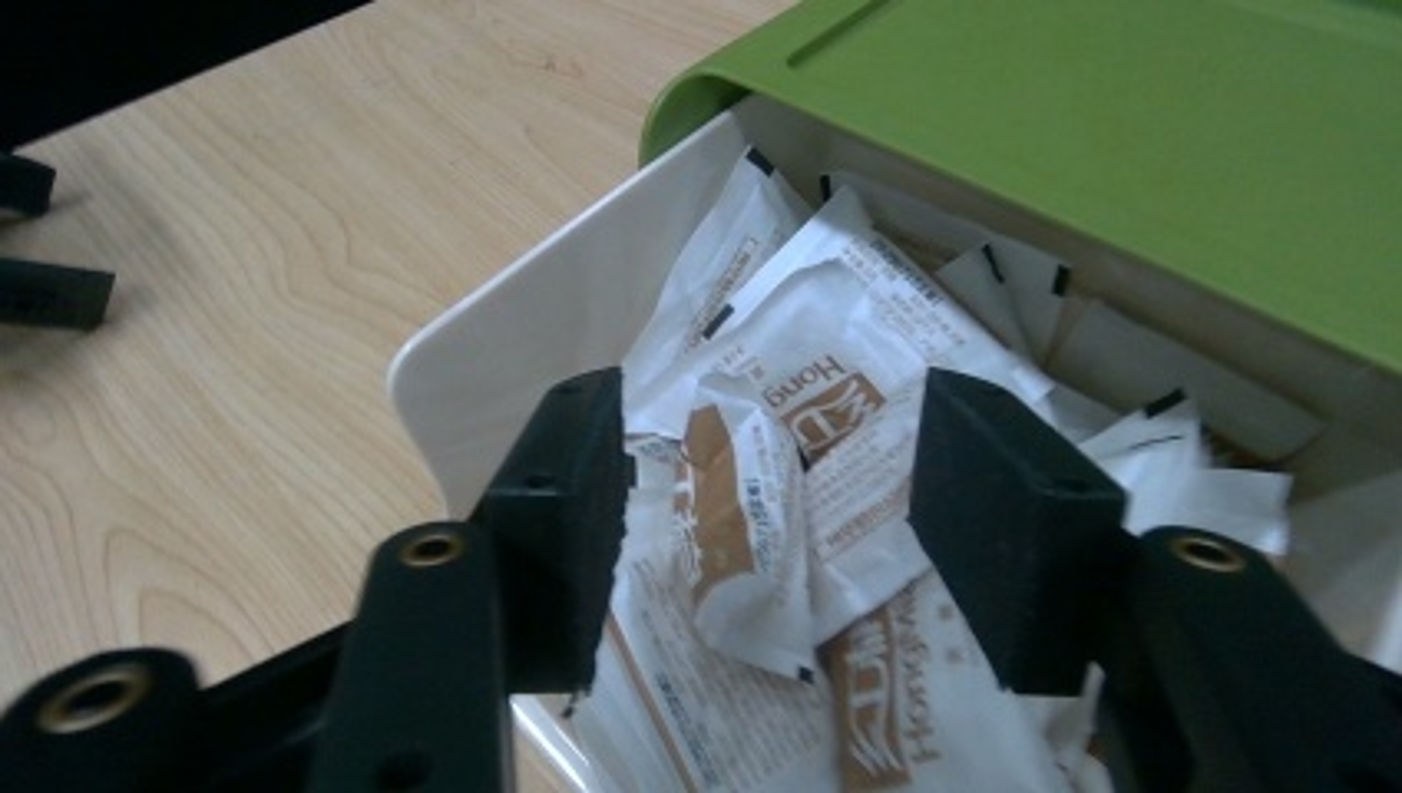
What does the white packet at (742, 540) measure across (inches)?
0.9
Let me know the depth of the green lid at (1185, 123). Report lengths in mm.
134
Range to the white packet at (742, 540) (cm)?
13.3
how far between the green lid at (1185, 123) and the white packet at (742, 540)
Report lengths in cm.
11.4
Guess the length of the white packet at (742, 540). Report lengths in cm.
5.4
